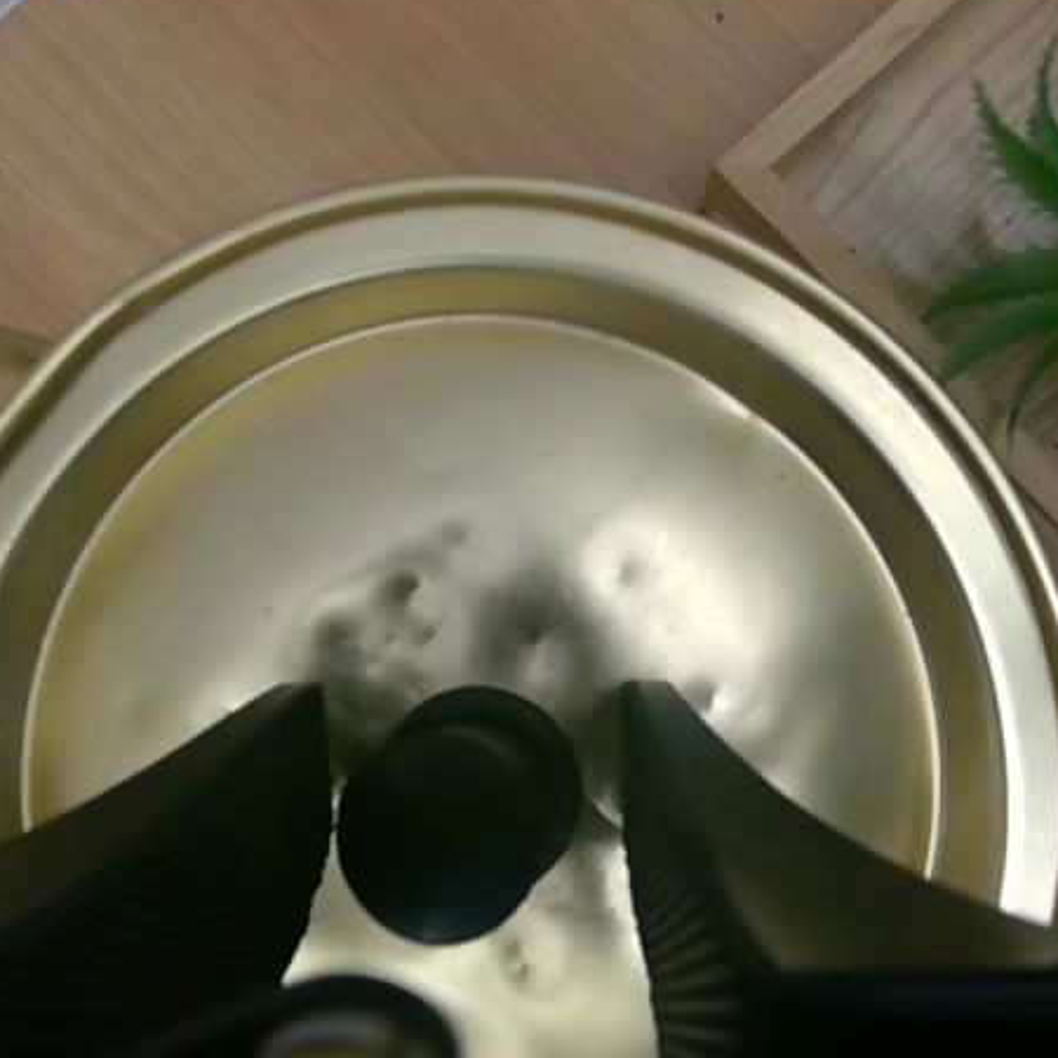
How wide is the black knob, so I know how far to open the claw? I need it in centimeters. Probably around 3.4 cm.
